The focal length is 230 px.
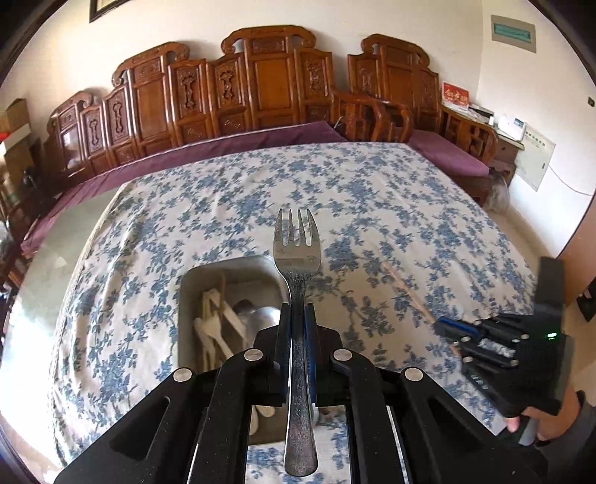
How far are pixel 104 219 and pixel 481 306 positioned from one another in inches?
32.81

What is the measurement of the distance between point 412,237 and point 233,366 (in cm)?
38.2

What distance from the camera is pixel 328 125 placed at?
43.61 inches

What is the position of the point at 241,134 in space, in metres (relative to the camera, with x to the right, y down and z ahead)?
(-0.301, -0.636, 1.080)

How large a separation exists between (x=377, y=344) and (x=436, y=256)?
19.8 cm

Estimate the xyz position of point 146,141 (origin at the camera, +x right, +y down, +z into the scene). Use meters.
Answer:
(-0.885, -0.657, 1.014)

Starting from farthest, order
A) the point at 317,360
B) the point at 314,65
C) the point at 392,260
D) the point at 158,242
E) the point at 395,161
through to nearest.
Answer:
the point at 314,65
the point at 395,161
the point at 158,242
the point at 392,260
the point at 317,360

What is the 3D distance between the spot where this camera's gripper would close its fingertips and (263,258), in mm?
154

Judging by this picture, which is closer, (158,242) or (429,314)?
(429,314)

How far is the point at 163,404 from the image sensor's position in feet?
0.171

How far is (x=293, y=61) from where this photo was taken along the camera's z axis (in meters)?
0.936

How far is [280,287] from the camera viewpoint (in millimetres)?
304

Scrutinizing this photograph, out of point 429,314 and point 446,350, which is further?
point 429,314

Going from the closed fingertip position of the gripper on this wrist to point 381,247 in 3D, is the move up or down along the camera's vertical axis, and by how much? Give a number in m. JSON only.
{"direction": "up", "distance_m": 0.045}

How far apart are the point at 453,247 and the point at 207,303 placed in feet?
1.391

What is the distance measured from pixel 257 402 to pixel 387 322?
0.243 metres

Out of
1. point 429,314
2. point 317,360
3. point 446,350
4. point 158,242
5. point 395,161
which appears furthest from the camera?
point 395,161

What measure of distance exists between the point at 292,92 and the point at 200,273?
1.200m

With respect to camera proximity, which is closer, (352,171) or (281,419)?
(281,419)

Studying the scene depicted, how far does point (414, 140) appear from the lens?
0.971 m

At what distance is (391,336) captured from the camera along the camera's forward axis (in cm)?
25.6

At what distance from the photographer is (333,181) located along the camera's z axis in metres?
0.497

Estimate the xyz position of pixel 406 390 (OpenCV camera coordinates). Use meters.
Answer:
(0.036, 0.045, 0.059)

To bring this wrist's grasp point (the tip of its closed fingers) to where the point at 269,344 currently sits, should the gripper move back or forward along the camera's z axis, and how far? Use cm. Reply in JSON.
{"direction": "back", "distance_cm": 4.1}

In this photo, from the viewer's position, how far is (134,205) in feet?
1.555

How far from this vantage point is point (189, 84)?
0.901 metres

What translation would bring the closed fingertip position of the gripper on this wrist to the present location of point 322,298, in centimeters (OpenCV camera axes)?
(3.3, 2.5, 16.7)
